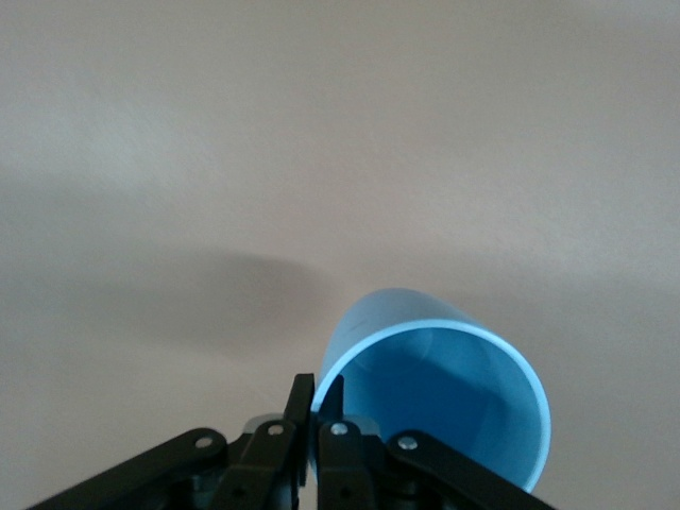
[request] Order pixel (651, 302) and the blue cup at (445, 388) by distance to the camera: which is closest?
[reply] The blue cup at (445, 388)
[request] Order pixel (507, 435) and pixel (44, 164) by distance to the camera: which is closest?
[reply] Pixel (507, 435)
[request] Order pixel (340, 342) and pixel (139, 74) by distance to the camera: which is closest?
[reply] Pixel (340, 342)
